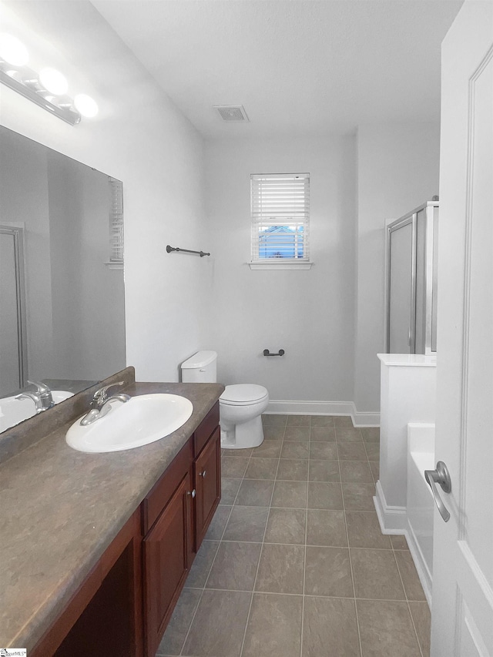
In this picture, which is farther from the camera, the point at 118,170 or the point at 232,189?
the point at 232,189

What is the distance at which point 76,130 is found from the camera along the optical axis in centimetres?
181

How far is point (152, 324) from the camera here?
2.67m

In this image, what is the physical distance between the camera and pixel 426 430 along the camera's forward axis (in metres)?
2.18

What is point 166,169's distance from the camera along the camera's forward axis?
2902 mm

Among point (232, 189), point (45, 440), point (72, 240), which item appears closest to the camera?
point (45, 440)

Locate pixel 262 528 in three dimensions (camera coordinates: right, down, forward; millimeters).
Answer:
(85, 1080, 2293)

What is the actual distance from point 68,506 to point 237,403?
7.18 ft

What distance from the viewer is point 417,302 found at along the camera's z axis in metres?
2.65

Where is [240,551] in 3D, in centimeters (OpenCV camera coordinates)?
(-3, 111, 211)

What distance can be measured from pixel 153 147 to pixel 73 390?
1.68m

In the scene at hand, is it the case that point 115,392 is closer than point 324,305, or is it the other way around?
point 115,392

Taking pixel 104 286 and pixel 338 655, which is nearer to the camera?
pixel 338 655

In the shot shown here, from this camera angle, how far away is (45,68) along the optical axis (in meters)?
1.60

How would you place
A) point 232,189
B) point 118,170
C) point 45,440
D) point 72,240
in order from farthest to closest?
point 232,189, point 118,170, point 72,240, point 45,440

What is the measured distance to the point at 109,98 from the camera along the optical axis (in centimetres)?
210

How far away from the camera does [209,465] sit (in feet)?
6.75

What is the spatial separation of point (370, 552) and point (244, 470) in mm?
1107

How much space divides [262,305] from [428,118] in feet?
6.80

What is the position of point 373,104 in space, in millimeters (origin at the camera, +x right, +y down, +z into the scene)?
(944, -1670, 3168)

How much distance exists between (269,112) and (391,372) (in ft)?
7.42

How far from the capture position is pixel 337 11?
80.4 inches

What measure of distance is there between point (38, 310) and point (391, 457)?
184 centimetres
